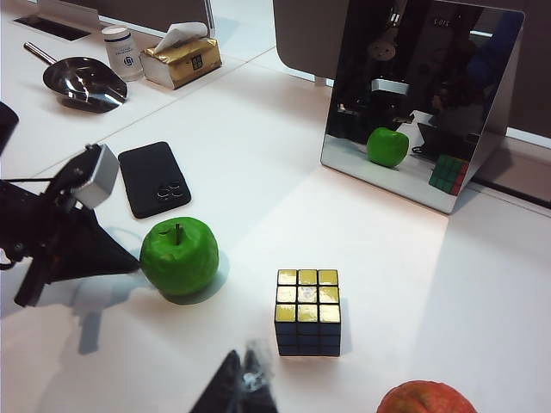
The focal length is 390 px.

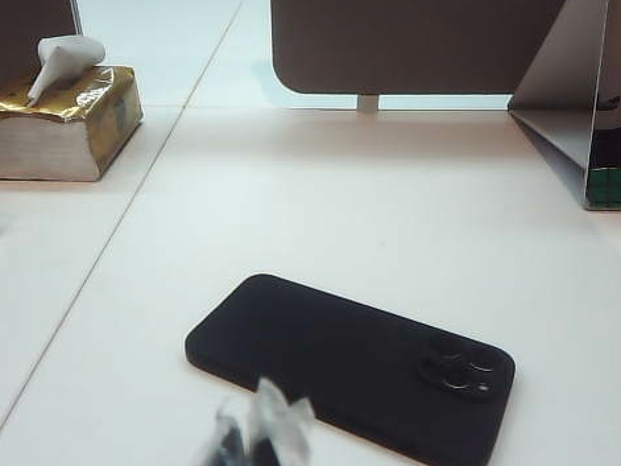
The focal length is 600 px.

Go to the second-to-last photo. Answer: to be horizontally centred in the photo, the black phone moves right.
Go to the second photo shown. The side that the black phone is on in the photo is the right.
